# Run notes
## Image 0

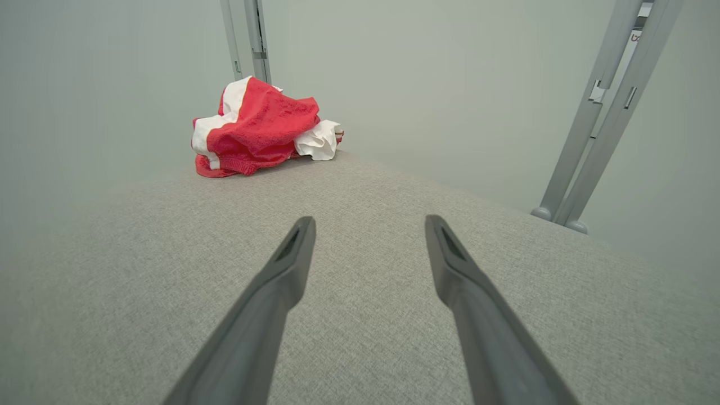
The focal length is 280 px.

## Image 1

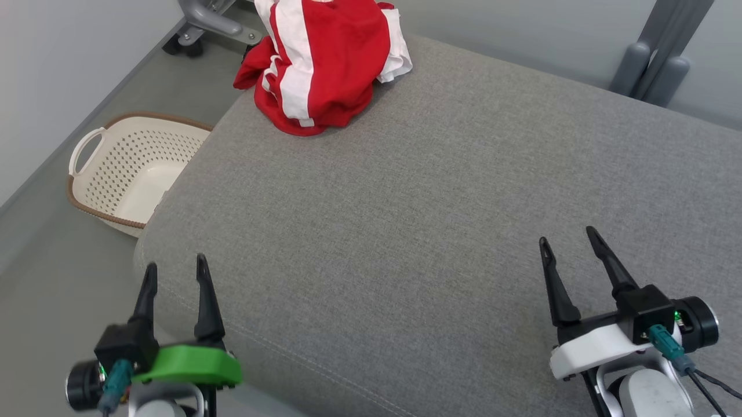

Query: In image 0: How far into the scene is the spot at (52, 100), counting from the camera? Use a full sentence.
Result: The distance between the camera and the spot at (52, 100) comes out to 65.8 cm.
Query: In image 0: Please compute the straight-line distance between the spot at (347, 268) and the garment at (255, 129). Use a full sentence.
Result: Between the spot at (347, 268) and the garment at (255, 129), the distance is 25.7 cm.
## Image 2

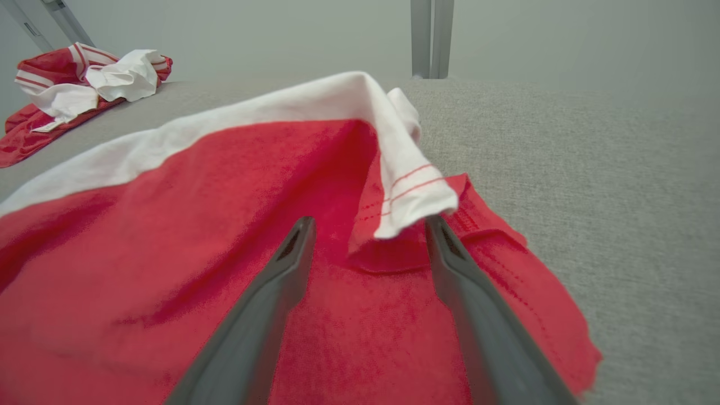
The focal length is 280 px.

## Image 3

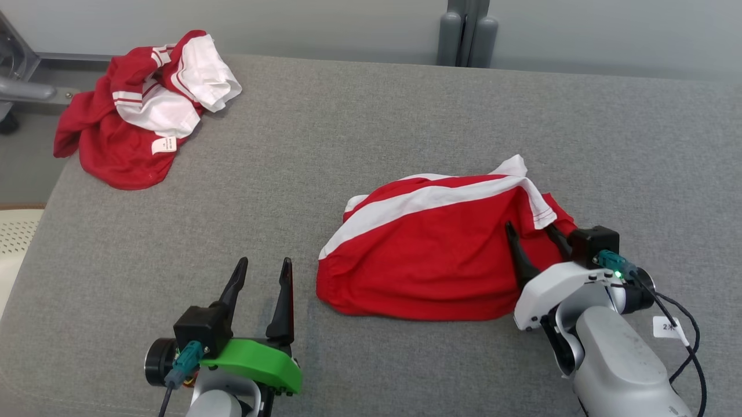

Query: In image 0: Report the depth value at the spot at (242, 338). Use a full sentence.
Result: The spot at (242, 338) appears at a camera distance of 6.2 cm.
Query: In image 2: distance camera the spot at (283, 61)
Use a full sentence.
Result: The spot at (283, 61) appears at a camera distance of 67.2 cm.
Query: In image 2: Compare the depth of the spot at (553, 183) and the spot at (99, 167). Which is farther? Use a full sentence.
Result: Checking the spot at (553, 183) against the spot at (99, 167), the farther from the camera turns out to be the spot at (553, 183).
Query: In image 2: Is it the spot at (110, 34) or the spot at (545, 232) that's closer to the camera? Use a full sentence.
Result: Checking the spot at (110, 34) against the spot at (545, 232), the one with less depth is the spot at (545, 232).
